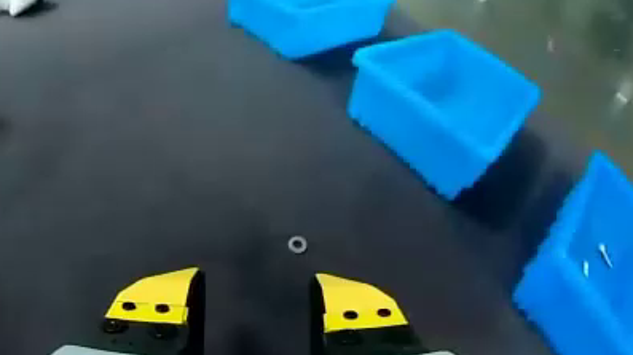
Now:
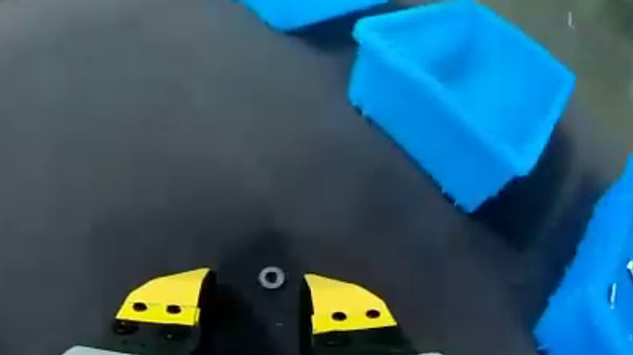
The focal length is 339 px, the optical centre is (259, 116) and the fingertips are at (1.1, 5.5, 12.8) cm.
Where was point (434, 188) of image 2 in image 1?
[420, 182]
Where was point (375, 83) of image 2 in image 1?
[371, 100]
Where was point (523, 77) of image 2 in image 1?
[494, 91]
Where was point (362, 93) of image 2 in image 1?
[360, 109]
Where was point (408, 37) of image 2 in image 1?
[398, 62]
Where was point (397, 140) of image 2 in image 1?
[391, 147]
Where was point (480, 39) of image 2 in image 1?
[458, 62]
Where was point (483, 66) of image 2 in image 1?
[461, 84]
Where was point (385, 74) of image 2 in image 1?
[379, 92]
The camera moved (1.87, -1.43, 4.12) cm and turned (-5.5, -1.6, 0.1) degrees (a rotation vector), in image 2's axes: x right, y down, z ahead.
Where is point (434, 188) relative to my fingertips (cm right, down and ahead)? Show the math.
In image 1: (420, 182)
Lens distortion: significant, but it mostly cancels in the depth
Without the rotation = (420, 182) rotated by (5.5, 1.6, -0.1) degrees = (429, 149)
Parallax in y = 149 - 188 = -39 px
Pixels from centre = 149 - 116 = 33 px
Depth = (focal length * move down - pixels from centre * move ahead) / parallax = (339 * (-1.43) - 33 * 4.12) / (-39) = (-484.77 - 135.96) / (-39) = -620.73 / (-39) = 15.9 cm
Right of the camera: about 9.2 cm
Down from the camera: about 3.8 cm
Offset = (right, down, depth) - fingertips = (9.2, 3.8, 15.9) - (1.1, 5.5, 12.8) = (8.1, -1.7, 3.1) cm
Between the fingers? no
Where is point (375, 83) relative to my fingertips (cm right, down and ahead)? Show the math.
In image 1: (371, 100)
Lens distortion: small
Without the rotation = (371, 100) rotated by (5.5, 1.6, -0.1) degrees = (383, 67)
Parallax in y = 67 - 83 = -16 px
Pixels from centre = 67 - 116 = -49 px
Depth = (focal length * move down - pixels from centre * move ahead) / parallax = (339 * (-1.43) - (-49) * 4.12) / (-16) = (-484.77 - (-201.88)) / (-16) = -282.89 / (-16) = 17.7 cm
Right of the camera: about 6.3 cm
Down from the camera: about -1.8 cm
Offset = (right, down, depth) - fingertips = (6.3, -1.8, 17.7) - (1.1, 5.5, 12.8) = (5.2, -7.3, 4.9) cm
Between the fingers? no
